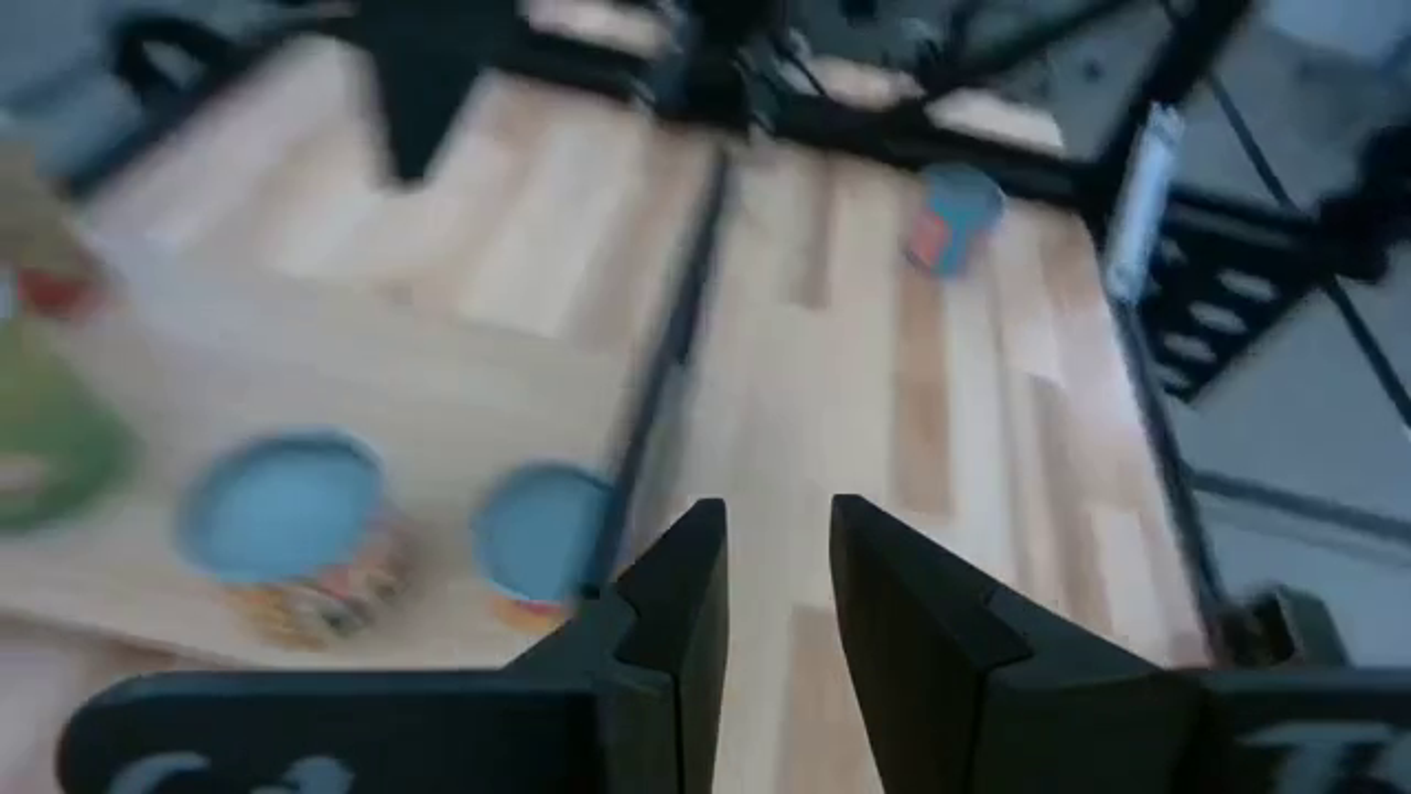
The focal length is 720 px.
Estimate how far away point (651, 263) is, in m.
0.51
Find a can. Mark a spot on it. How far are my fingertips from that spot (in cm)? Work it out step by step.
Where the fingertips would meet: pixel (778, 529), depth ≈ 11.0 cm
Can: pixel (296, 532), depth ≈ 24.7 cm
Ahead = object depth − fingertip depth = 24.7 − 11.0 = 13.7 cm
Right of the fingertips ≈ -15.5 cm
Down from the fingertips ≈ 2.6 cm
Total distance = √(ahead² + right² + down²) = √(13.7² + (-15.5)² + 2.6²) = 20.8 cm
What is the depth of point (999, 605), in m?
0.07
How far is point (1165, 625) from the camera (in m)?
0.39
